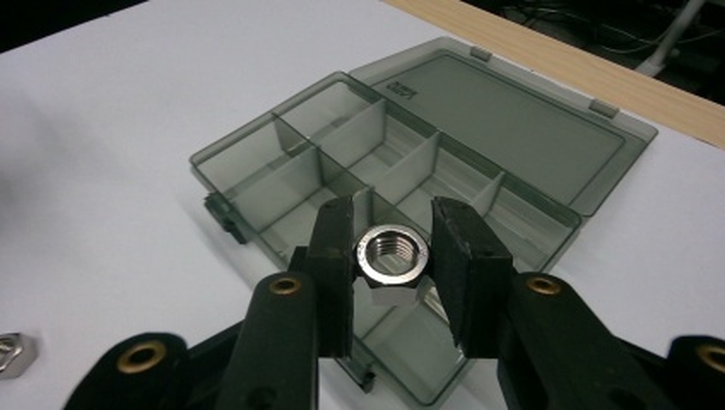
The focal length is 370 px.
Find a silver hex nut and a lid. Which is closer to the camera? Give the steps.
Silver hex nut: pixel (390, 251), depth ≈ 9.6 cm
Lid: pixel (554, 135), depth ≈ 28.4 cm
Comparison: 9.6 < 28.4
Closer: silver hex nut
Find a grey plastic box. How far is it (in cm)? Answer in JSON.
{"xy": [341, 134], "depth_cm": 24.7}
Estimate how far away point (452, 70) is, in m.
0.332
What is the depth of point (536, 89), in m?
0.318
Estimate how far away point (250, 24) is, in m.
0.410
